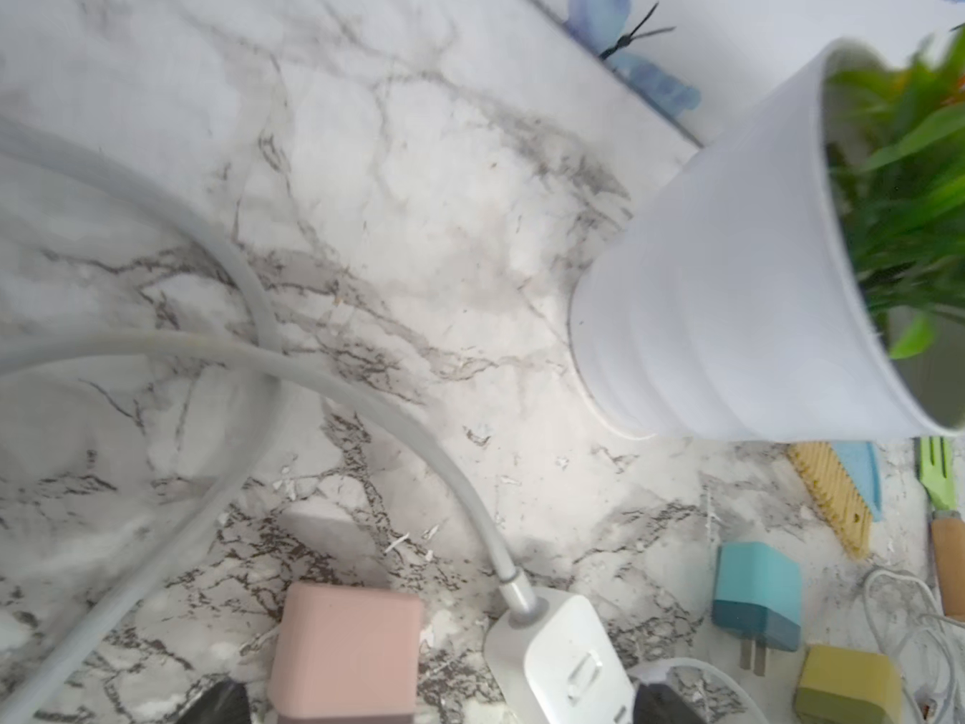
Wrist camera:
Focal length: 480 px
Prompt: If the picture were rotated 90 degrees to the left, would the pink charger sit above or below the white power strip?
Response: Below

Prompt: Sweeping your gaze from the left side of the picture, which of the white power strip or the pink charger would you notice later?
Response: The white power strip

